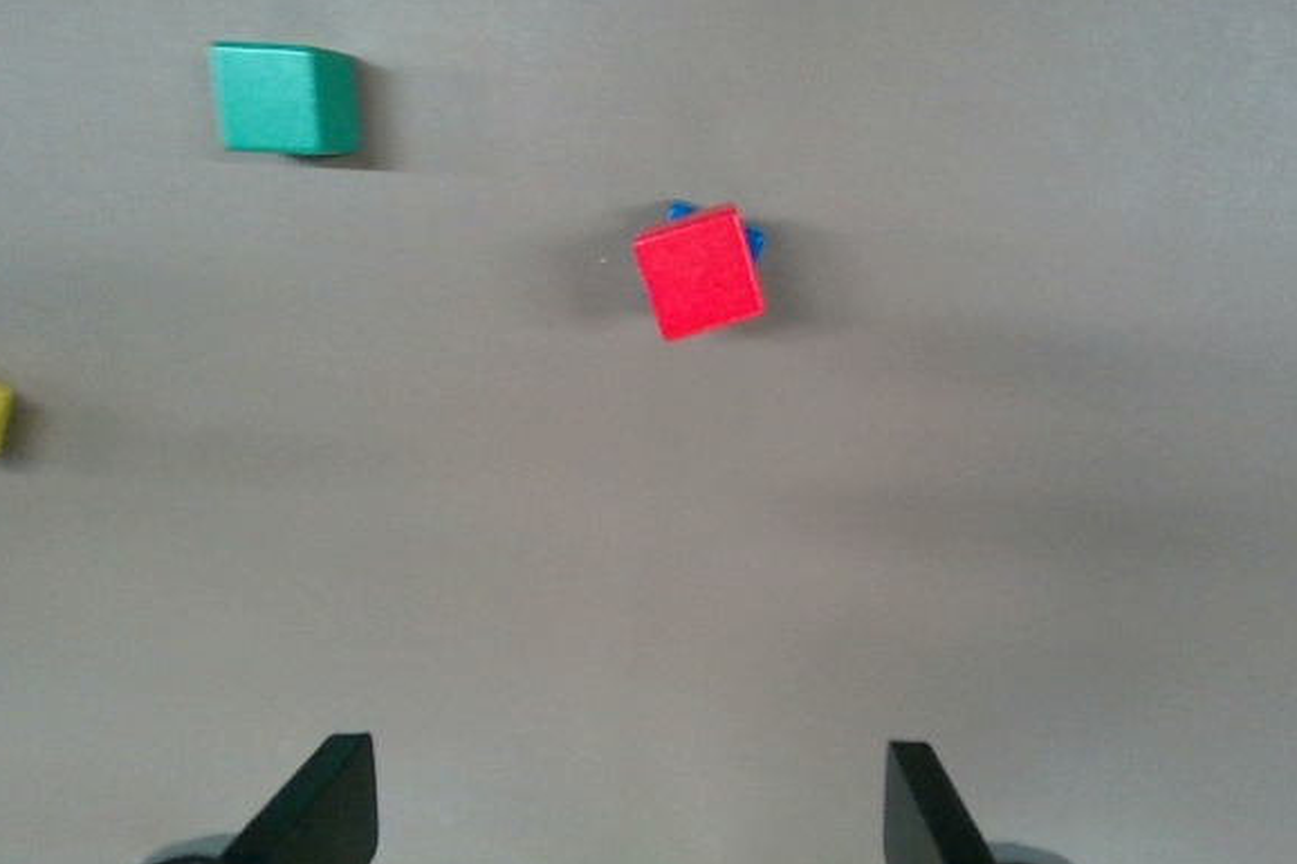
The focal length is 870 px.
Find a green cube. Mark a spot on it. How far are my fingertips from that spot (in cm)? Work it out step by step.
Where the fingertips would meet: at (639, 762), depth ≈ 16.4 cm
Green cube: at (283, 99), depth ≈ 41.5 cm
Forward = object depth − fingertip depth = 41.5 − 16.4 = 25.1 cm
Right of the fingertips ≈ -18.8 cm
Down from the fingertips ≈ -22.7 cm
Distance = √(forward² + right² + down²) = √(25.1² + (-18.8)² + (-22.7)²) = 38.7 cm
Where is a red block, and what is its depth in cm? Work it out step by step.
Pixel: (694, 261)
Edge pixels: (682, 218), (716, 325)
Span in pixels = √((716 − 682)² + (325 − 218)²) = 112 px
True span ≈ 5.0 cm
Depth = focal length × true span ÷ span in pixels = 870 × 5.0 ÷ 112 = 38.8 cm
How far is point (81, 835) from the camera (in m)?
0.64
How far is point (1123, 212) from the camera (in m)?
0.47
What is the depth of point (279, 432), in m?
0.53
